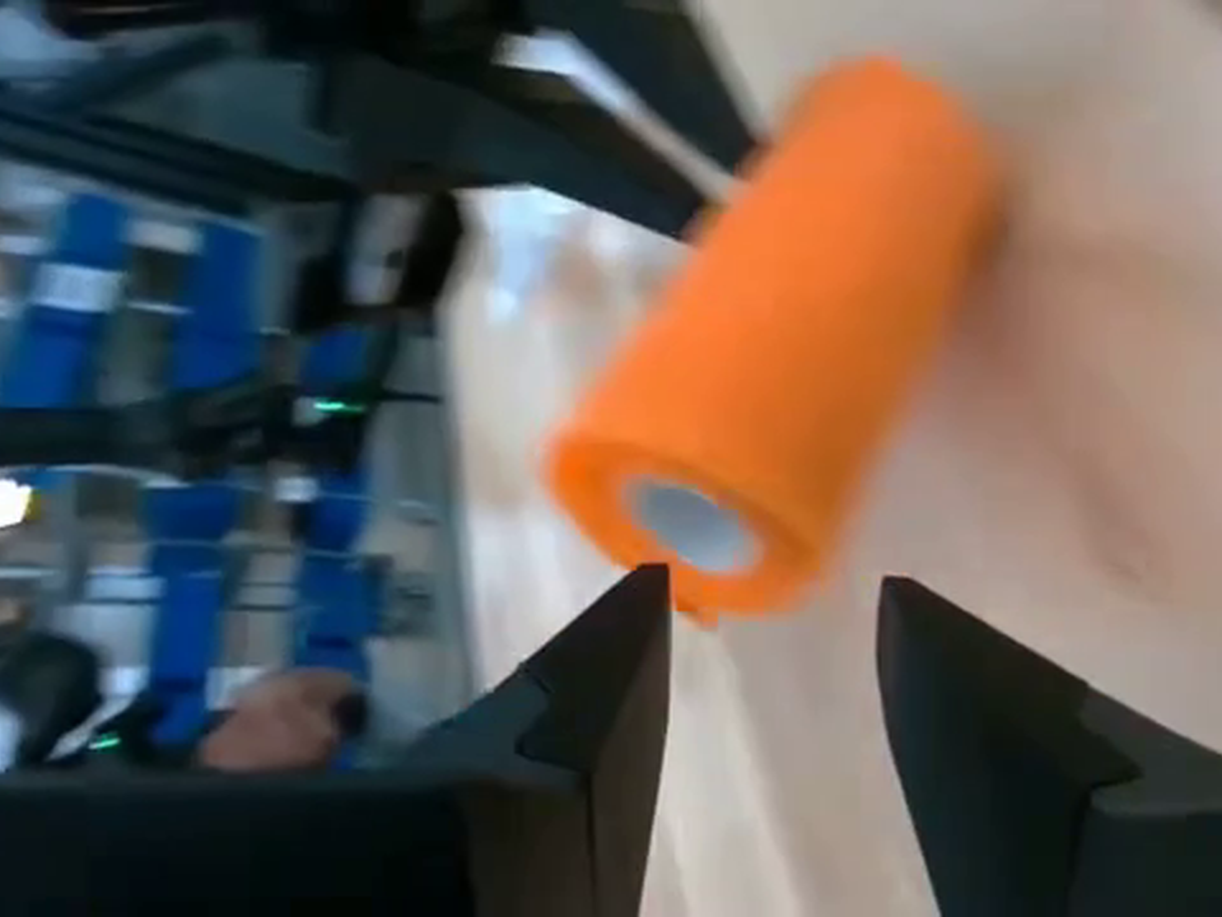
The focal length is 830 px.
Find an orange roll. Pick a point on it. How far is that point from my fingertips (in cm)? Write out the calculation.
Where the fingertips would meet: at (782, 603), depth: about 10.9 cm
Orange roll: at (724, 434), depth: about 10.9 cm
Forward = object depth - fingertip depth = 10.9 - 10.9 = 0.0 cm
Right of the fingertips: about -0.8 cm
Down from the fingertips: about -2.2 cm
Straight-line distance = sqrt(forward^2 + right^2 + down^2) = sqrt(0.0^2 + (-0.8)^2 + (-2.2)^2) = 2.3 cm
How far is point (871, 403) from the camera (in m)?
0.121
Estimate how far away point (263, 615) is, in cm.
315.7
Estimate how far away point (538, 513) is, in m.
0.351
